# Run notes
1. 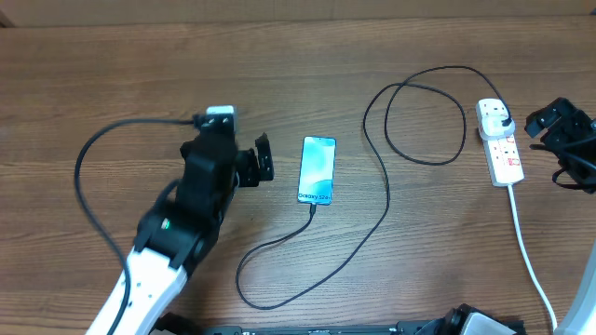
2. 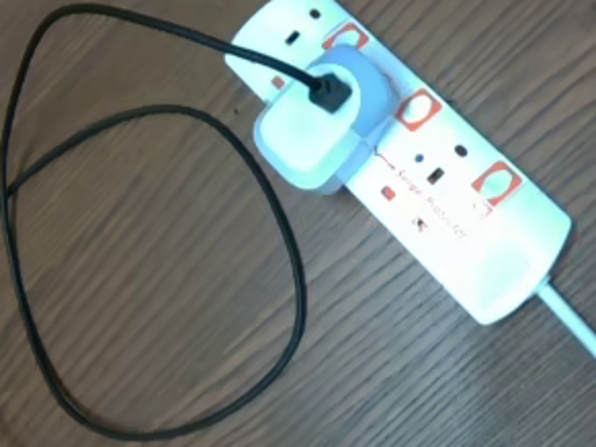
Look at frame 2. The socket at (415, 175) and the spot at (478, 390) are 0.11 m apart.
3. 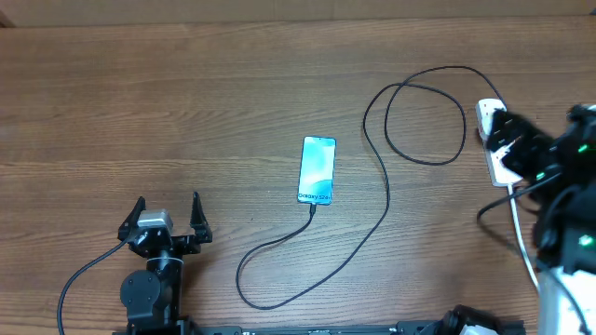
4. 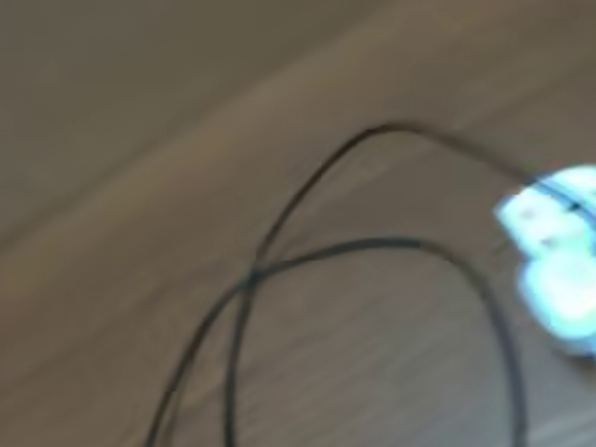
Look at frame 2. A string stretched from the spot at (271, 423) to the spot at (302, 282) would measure 0.08 m.
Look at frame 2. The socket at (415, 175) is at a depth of 0.32 m.
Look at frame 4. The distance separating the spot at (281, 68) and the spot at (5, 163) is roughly 0.26 m.
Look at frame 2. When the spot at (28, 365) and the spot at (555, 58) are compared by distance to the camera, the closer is the spot at (555, 58).
